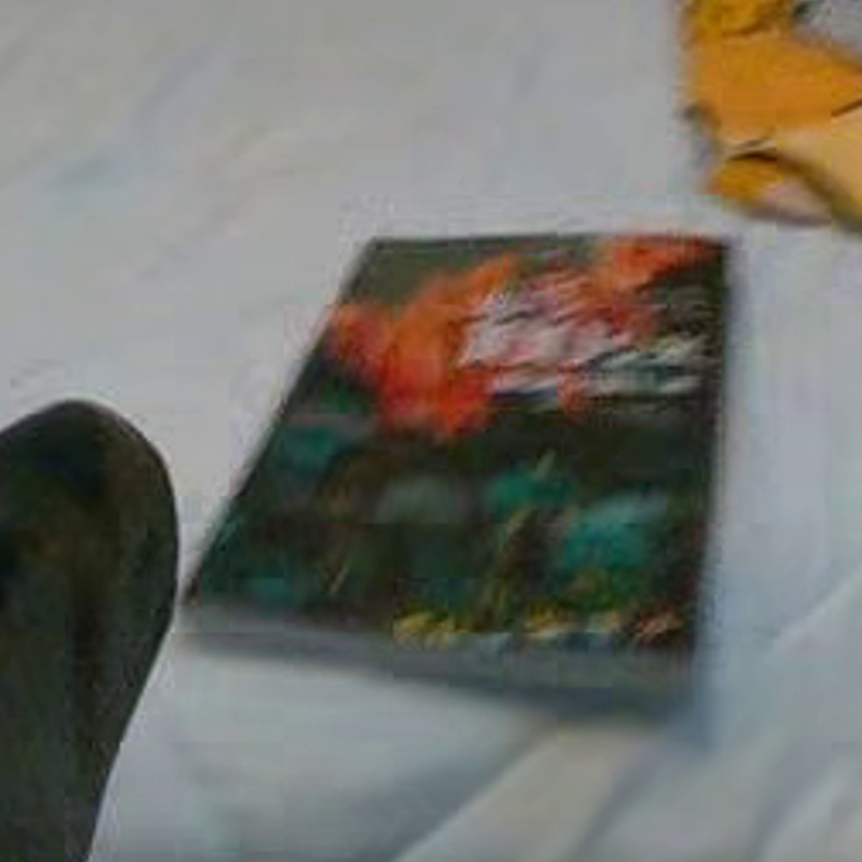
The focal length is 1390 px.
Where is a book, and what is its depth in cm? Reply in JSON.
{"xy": [484, 436], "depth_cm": 41.3}
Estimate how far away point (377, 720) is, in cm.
34.7
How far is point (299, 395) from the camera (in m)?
0.44
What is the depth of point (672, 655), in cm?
33.9
